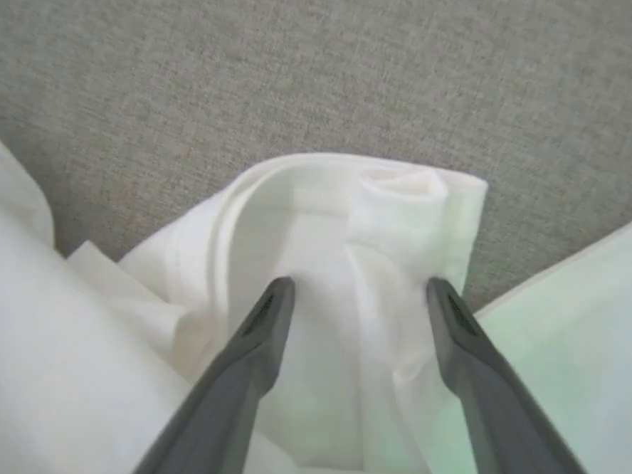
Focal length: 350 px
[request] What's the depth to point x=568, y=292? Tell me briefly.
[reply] Looking through the camera, point x=568, y=292 is about 103 mm away.
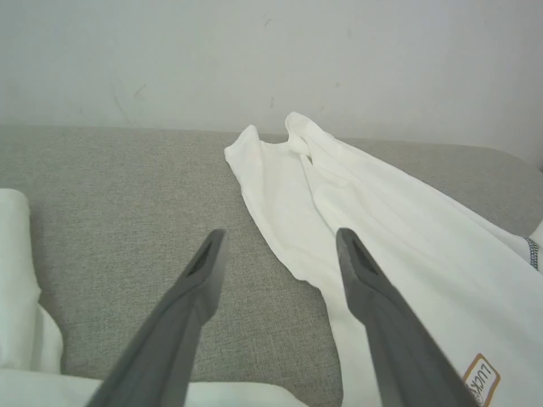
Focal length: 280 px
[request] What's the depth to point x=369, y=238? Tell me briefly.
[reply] Looking through the camera, point x=369, y=238 is about 250 mm away.
